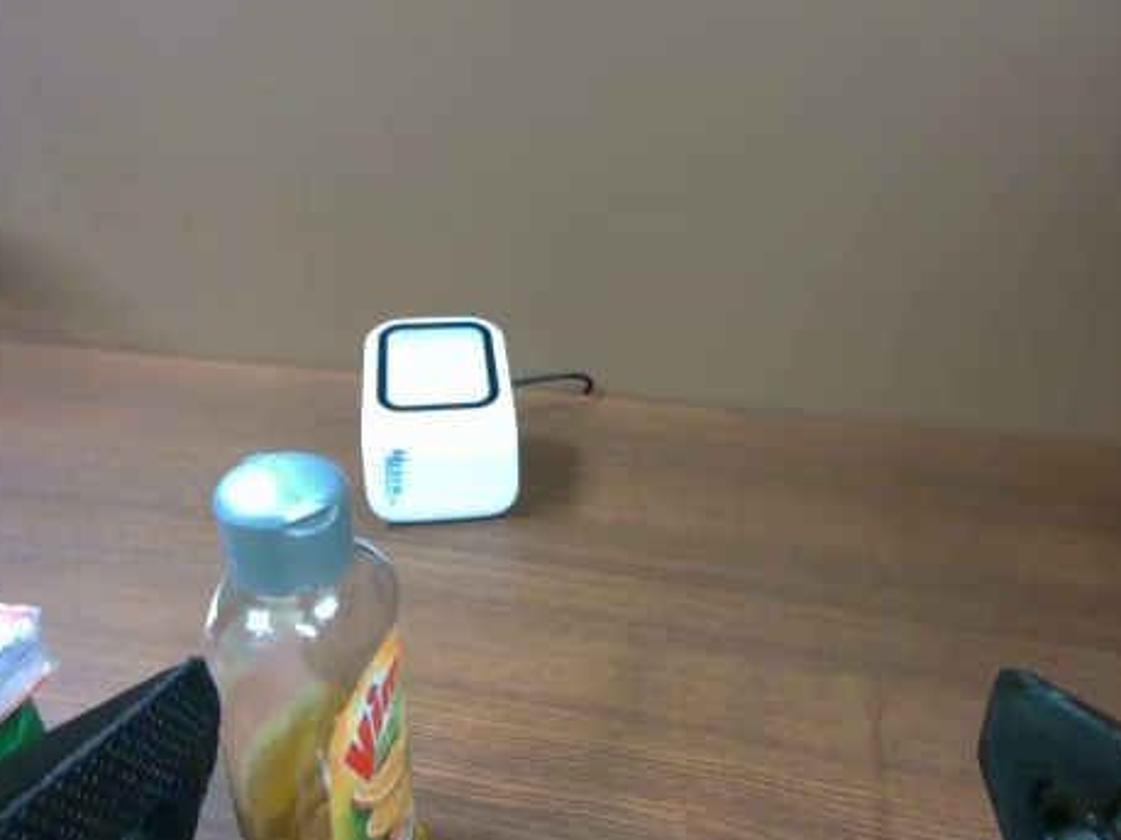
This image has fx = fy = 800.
estimated width of the white scanner	8.8 cm
distance from camera to the white scanner	45.4 cm
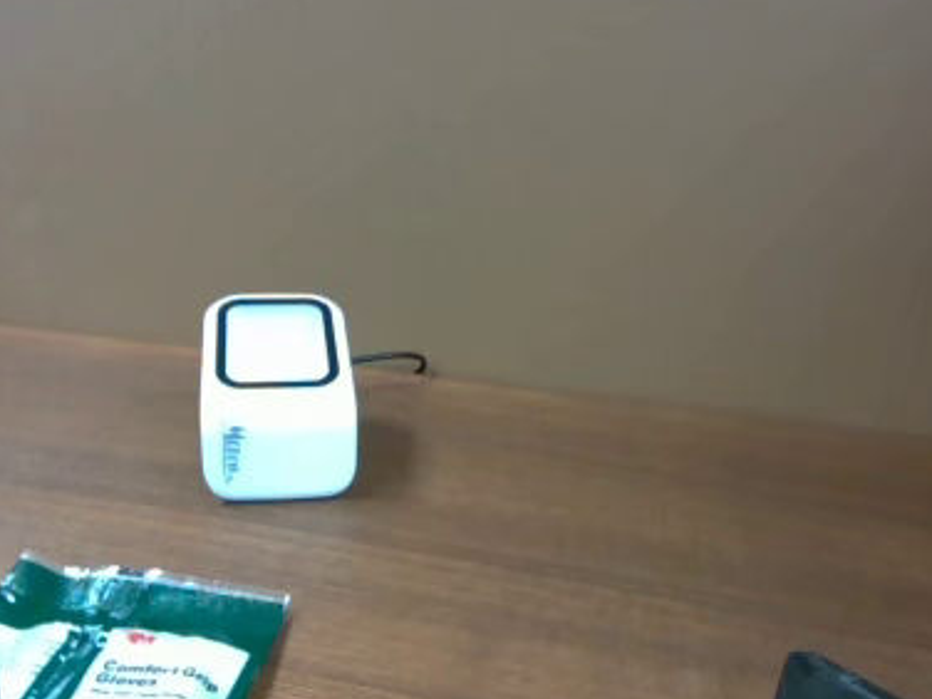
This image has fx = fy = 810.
estimated width of the white cube barcode scanner	8.5 cm
distance from camera to the packet at [130, 648]	33.5 cm
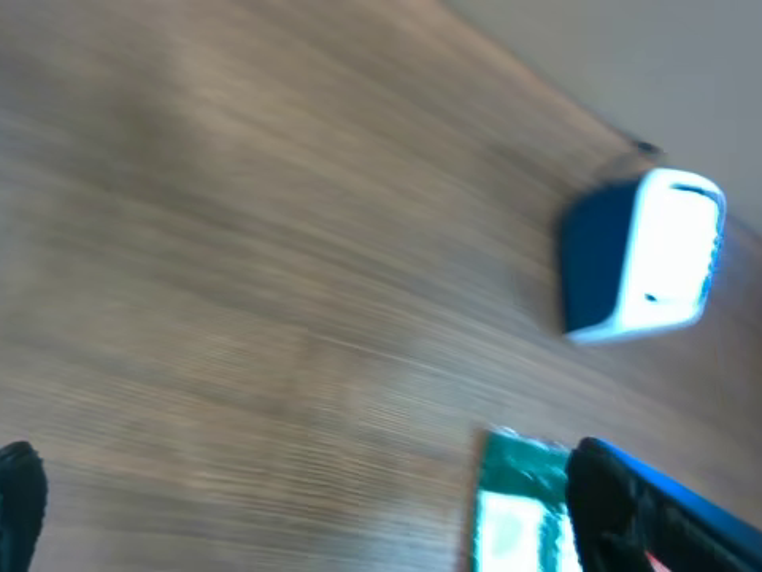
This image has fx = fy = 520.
distance from camera to the white cube barcode scanner	34.4 cm
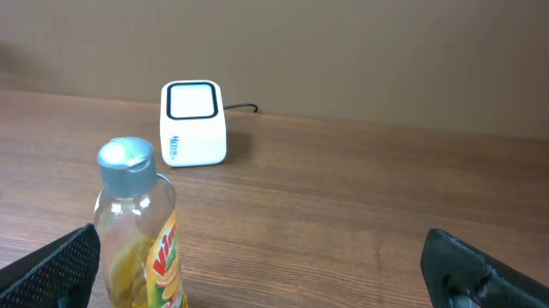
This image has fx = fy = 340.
distance from camera to the white scanner	45.3 cm
